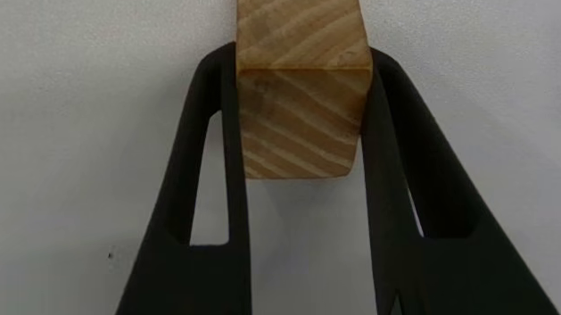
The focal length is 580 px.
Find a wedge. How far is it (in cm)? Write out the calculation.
Pixel: (300, 69)
Edge pixels: (236, 69), (372, 69)
Size in the image = 372 − 236 = 136 px
Physical size ≈ 2.4 cm
Depth = focal length × physical size / size in the image = 580 × 2.4 / 136 = 10.2 cm
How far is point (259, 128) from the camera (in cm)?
11.1
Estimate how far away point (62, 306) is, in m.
0.128
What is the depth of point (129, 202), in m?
0.128
